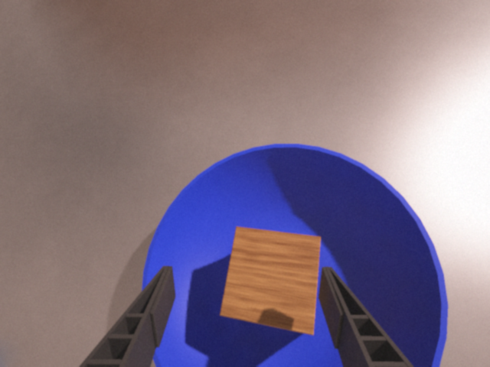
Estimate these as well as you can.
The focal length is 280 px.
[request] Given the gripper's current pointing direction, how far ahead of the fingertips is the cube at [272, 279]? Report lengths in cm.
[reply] 2.2 centimeters
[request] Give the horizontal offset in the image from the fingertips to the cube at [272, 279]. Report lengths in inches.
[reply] Right: 0.6 inches
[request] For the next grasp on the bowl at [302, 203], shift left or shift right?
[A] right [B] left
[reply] A
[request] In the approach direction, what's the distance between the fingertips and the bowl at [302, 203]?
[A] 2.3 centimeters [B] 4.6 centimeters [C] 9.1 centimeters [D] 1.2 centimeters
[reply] C
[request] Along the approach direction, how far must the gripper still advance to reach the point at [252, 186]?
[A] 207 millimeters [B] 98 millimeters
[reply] B
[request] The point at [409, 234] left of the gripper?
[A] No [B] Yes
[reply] A
